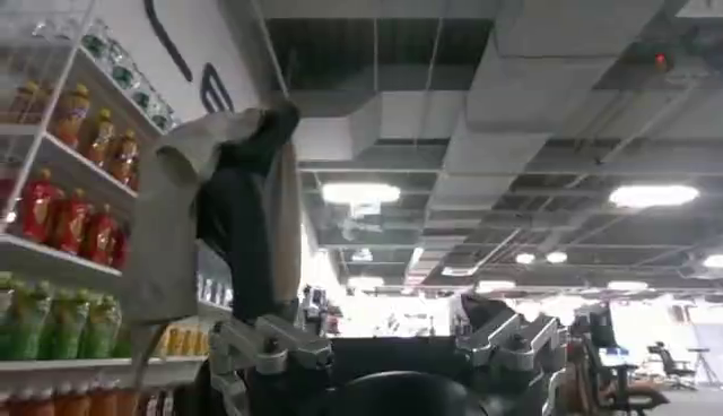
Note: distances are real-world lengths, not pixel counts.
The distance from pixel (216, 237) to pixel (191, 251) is 4.9 cm.
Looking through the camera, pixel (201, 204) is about 41.5 cm away.
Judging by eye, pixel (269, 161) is 46.6 cm from the camera.
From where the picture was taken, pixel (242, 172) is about 42.0 cm away.
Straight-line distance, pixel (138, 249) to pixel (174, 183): 7.4 cm.
